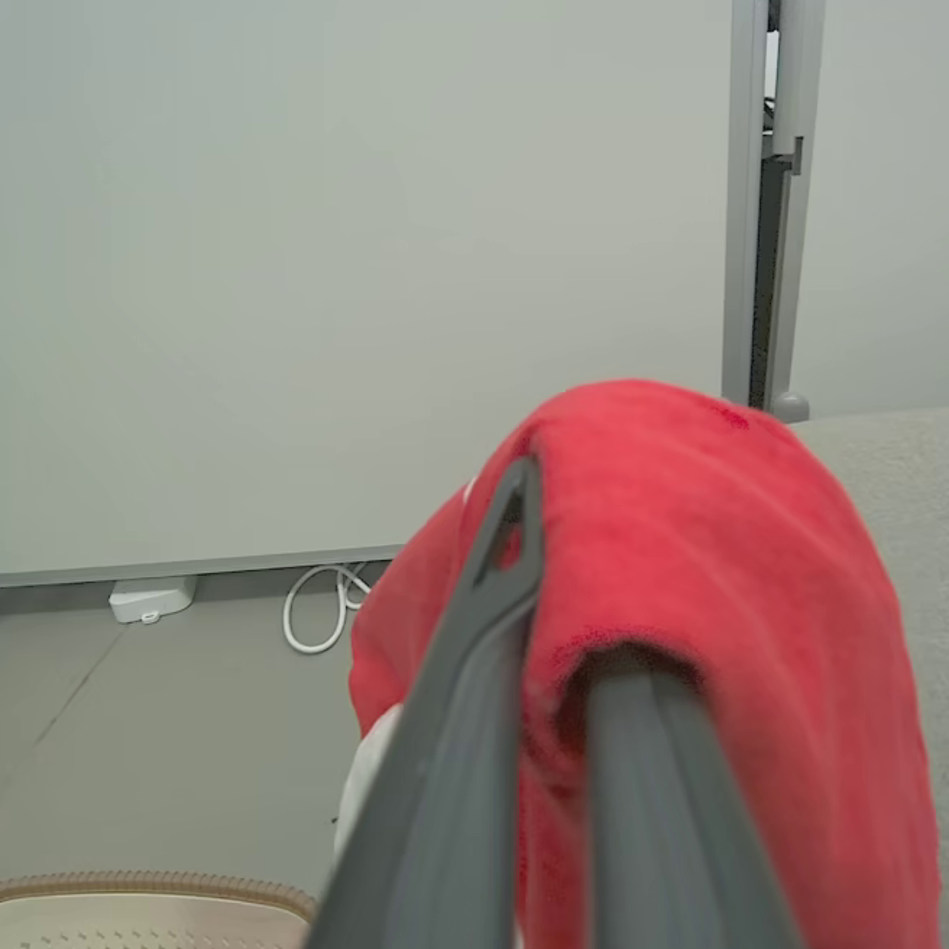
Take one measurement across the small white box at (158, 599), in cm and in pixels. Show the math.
Physical span ≈ 10.1 cm
Edges: (110, 603), (193, 597)
Span in the image = √((193 − 110)² + (603 − 597)²) = 83 px
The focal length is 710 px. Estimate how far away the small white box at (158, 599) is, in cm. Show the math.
Distance from the camera = focal length × physical span / span in the image = 710 × 10.1 / 83 = 86.4 cm
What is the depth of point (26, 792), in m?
0.68
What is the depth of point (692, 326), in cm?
73.1
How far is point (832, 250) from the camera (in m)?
0.69
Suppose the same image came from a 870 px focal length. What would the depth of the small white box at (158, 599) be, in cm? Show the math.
Distance from the camera = focal length × physical span / span in the image = 870 × 10.1 / 83 = 105.9 cm
